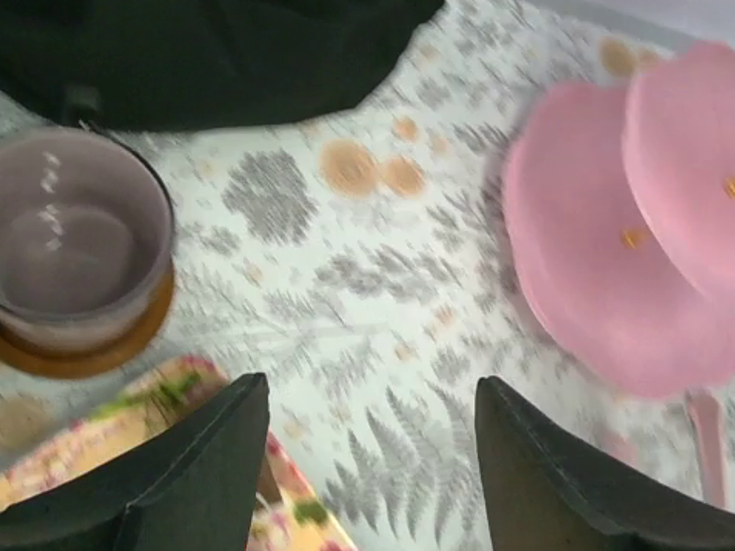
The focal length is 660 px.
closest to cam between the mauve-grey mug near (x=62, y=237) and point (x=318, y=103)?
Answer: the mauve-grey mug near (x=62, y=237)
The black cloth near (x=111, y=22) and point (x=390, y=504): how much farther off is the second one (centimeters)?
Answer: approx. 5.8cm
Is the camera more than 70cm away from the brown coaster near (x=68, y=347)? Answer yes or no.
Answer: no
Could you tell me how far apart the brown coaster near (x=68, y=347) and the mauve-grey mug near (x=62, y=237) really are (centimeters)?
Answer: approx. 6.2cm
